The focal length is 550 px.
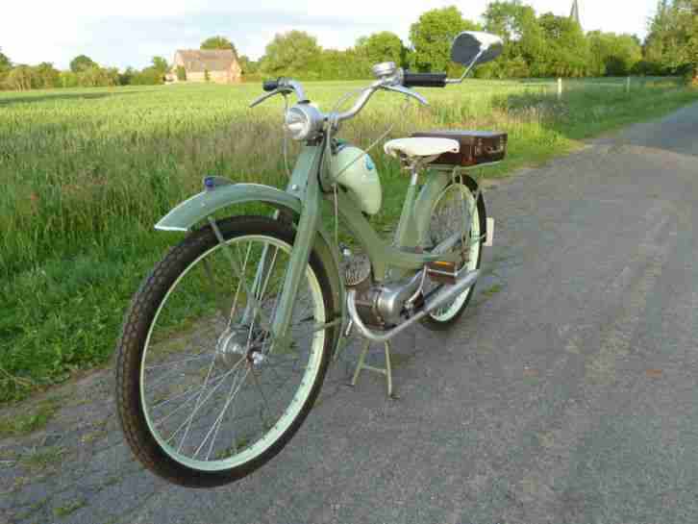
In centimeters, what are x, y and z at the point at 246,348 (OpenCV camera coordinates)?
(-38, 32, 203)

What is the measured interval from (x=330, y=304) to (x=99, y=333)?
5.49 feet

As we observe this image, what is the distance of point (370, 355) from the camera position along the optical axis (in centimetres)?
309

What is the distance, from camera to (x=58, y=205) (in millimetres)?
4660

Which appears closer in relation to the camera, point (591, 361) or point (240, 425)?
point (240, 425)

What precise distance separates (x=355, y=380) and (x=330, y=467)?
2.11 feet

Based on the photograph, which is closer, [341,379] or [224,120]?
[341,379]

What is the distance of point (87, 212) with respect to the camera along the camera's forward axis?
4.83m

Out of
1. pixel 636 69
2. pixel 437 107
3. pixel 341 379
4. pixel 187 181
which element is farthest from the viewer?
pixel 636 69

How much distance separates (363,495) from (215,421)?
0.69 m

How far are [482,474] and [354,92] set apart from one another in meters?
1.59

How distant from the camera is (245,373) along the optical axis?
86.7 inches

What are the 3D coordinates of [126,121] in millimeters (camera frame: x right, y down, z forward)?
(-3961, -2498, 9836)

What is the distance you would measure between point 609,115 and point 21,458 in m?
19.1

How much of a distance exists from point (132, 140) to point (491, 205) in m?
4.70

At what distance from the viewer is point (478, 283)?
13.5 feet

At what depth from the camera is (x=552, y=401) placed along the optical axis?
8.51ft

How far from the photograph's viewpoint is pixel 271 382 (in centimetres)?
274

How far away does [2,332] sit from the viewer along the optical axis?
10.6 feet

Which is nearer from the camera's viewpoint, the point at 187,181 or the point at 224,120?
the point at 187,181

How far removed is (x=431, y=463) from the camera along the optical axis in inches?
85.6

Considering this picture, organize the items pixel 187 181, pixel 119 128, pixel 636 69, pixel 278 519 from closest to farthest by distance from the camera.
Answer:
pixel 278 519
pixel 187 181
pixel 119 128
pixel 636 69

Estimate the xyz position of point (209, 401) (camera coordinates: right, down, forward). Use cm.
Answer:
(-66, 66, 261)
